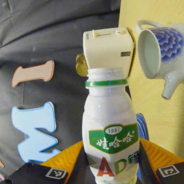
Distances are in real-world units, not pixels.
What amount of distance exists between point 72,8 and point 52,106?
74.9 cm

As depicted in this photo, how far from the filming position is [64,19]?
693mm

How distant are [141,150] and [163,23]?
240 millimetres

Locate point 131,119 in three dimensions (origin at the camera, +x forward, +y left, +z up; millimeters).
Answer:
(93, -33, -27)

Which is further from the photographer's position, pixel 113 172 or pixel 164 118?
pixel 164 118

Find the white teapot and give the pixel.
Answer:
(173, 54)

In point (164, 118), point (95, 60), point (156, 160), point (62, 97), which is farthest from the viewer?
point (62, 97)

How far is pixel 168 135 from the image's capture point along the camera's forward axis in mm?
199

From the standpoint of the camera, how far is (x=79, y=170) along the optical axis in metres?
0.076

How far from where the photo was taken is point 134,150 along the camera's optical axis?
93mm

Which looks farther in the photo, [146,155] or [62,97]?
[62,97]

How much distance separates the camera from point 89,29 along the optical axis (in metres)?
0.693

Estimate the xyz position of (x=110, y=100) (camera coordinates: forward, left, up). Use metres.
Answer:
(0.093, -0.015, -0.007)

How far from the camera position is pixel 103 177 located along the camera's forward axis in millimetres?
93

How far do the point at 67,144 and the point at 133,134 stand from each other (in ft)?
1.642

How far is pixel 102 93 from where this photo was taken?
0.308 ft

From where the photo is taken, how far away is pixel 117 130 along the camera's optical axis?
0.087 m

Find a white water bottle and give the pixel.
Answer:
(112,120)
